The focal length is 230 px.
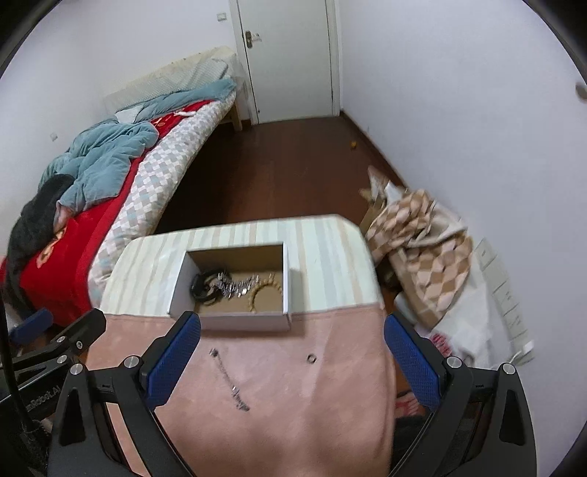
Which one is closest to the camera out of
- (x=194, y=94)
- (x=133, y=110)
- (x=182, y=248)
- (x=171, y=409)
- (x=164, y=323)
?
(x=171, y=409)

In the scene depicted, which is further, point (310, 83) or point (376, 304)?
point (310, 83)

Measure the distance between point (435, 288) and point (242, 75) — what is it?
7.330 ft

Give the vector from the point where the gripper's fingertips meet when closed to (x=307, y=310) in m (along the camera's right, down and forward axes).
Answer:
(0.025, 0.062, 0.224)

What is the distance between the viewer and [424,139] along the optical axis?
2.706 feet

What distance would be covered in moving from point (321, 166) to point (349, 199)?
0.39 m

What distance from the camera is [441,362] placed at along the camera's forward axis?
2.49 inches

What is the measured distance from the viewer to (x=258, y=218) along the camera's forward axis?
116.4 cm

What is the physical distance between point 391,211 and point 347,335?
1.812ft

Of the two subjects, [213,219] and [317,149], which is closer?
[213,219]

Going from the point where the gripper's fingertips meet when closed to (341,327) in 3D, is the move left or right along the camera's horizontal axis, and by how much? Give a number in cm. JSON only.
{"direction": "right", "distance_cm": 7.5}

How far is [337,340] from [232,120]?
7.516 ft

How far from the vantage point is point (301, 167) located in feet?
4.77

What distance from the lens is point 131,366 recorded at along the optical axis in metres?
0.06

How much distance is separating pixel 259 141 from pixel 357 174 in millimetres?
949

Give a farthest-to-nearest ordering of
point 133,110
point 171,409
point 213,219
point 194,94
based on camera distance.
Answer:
point 133,110, point 194,94, point 213,219, point 171,409

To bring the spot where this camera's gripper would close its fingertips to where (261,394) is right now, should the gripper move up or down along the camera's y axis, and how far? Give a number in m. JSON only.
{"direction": "down", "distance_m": 0.171}

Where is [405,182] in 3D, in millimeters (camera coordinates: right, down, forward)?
(643, -379, 1124)

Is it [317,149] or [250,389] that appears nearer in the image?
[250,389]

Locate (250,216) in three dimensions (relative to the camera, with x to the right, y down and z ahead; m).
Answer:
(-0.218, -0.173, 1.178)

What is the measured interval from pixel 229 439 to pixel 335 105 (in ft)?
8.46

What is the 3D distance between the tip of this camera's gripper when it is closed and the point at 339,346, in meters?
0.22

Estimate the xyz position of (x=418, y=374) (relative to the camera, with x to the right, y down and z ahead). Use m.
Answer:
(0.049, 0.049, 0.068)

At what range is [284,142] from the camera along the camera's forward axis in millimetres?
1739

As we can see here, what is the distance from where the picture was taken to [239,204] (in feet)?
4.10

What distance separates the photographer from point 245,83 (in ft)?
5.73

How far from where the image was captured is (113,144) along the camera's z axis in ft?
2.41
